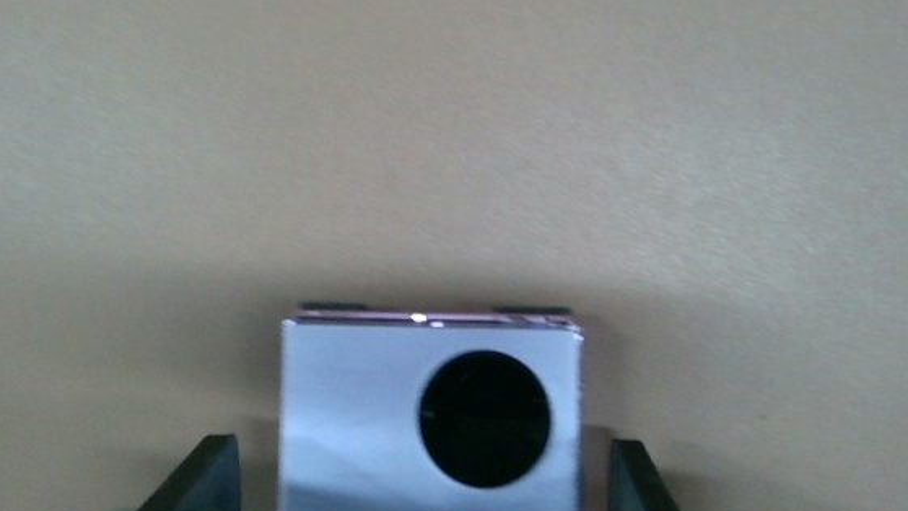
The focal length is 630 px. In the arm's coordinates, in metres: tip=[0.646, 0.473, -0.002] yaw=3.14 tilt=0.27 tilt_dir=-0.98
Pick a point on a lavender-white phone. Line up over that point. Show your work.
Lavender-white phone: at (427, 458)
Where the gripper would land: (429, 453)
Gap right in the picture ≈ 0.004 m
Gap up in the picture ≈ 0.003 m
Picture right, in the arm's axes = (cos(yaw), sin(yaw)) = (cos(3.14), sin(3.14)) = (-1.000, 0.002)
Picture up, in the arm's axes = (-sin(yaw), cos(yaw)) = (-0.002, -1.000)
Move = gap right × picture right + gap up × picture up = 0.004 × (-1.000, 0.002) + 0.003 × (-0.002, -1.000) = (-0.004, -0.003) m
Target = tip + move = (0.646, 0.473) + (-0.004, -0.003) = (0.642, 0.470) m
Length of the move = √((-0.004)² + (-0.003)²) = 0.005 m
Lined up already (within 0.02 m)? 0.005 < 0.02, so yes
